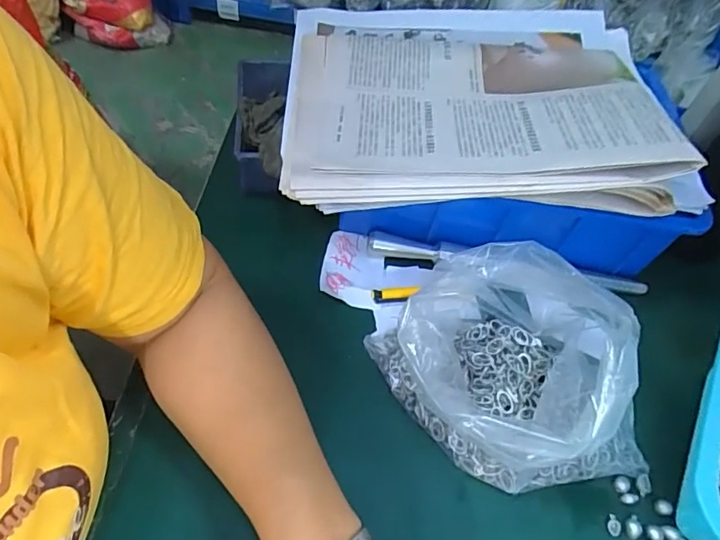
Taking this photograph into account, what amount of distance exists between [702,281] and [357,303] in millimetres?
317

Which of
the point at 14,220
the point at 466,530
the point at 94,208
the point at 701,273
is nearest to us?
the point at 14,220

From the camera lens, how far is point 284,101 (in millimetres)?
463

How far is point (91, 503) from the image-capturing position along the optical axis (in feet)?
0.790

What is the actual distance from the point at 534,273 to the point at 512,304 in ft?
0.103

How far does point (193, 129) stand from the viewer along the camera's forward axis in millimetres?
1662

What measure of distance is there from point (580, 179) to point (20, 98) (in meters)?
0.328

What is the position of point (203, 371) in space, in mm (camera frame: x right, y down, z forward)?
(-88, 57, 277)

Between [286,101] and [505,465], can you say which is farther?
[286,101]

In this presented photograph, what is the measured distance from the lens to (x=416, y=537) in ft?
1.087

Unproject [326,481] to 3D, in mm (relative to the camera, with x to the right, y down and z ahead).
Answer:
(-19, 118, 282)

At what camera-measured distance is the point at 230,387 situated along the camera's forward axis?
281 mm

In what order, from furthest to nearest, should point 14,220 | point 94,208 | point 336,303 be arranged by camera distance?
point 336,303
point 94,208
point 14,220

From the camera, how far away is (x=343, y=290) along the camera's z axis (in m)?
0.427

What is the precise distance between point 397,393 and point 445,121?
0.711 feet

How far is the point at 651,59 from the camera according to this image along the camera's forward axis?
5.292 ft

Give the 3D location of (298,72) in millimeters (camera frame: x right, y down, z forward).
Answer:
(-57, -181, 464)

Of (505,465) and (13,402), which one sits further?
(505,465)

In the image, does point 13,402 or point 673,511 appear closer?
point 13,402

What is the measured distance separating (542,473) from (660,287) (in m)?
0.259

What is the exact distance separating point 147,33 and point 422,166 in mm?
2070

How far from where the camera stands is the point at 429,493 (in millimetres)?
347

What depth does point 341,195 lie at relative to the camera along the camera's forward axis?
36.4cm
